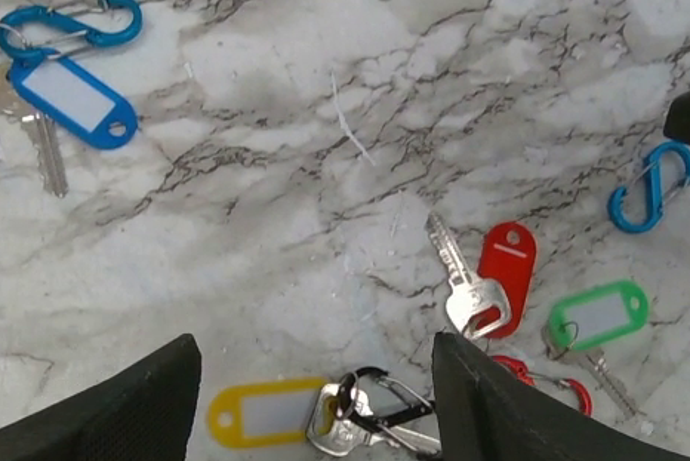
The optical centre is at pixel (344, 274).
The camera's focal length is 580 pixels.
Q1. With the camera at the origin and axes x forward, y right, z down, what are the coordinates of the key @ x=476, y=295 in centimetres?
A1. (22.9, 5.2, 0.8)

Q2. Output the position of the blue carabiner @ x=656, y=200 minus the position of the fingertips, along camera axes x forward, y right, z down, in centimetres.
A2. (10.3, 14.4, -5.1)

